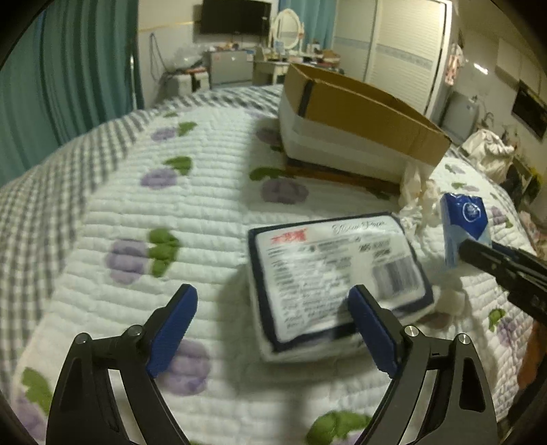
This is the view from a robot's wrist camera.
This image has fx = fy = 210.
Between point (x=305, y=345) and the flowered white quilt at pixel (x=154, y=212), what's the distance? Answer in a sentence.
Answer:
A string stretched from point (x=305, y=345) to the flowered white quilt at pixel (x=154, y=212) would measure 7 inches.
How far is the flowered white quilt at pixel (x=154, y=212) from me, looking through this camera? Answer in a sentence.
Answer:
The flowered white quilt at pixel (x=154, y=212) lies at roughly 7 inches from the camera.
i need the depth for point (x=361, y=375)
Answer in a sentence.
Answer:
The range from the camera to point (x=361, y=375) is 5 inches.
